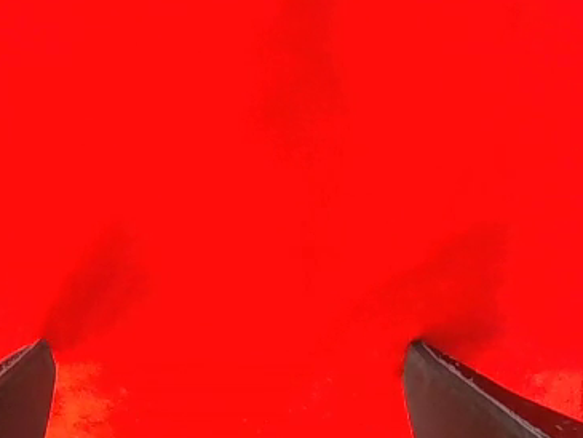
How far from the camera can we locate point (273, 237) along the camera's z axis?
0.142 meters

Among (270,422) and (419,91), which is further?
(270,422)

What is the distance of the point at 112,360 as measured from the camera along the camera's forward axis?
5.94 inches

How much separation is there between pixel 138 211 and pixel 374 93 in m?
0.057

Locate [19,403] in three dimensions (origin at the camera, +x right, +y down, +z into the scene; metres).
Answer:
(-0.055, 0.037, 0.119)

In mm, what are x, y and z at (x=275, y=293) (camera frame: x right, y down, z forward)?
(-4, 18, 146)

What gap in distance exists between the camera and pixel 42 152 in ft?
0.448

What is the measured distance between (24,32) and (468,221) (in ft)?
0.337

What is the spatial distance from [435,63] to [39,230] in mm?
94

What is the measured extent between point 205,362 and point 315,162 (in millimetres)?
56

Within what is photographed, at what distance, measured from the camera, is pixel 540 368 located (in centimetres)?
14.9

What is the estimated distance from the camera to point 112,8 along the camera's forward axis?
0.419ft

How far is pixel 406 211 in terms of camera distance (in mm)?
139

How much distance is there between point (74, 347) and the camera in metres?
0.150

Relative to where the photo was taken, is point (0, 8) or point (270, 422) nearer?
point (0, 8)

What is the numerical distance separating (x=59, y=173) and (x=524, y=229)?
0.103m

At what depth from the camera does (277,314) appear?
14.7 centimetres

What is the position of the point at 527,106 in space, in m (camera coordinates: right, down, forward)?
(0.047, -0.022, 0.132)

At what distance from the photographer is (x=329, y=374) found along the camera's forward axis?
0.499 feet

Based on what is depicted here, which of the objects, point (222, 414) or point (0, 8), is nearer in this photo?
point (0, 8)

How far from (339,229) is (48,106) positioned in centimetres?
6.9
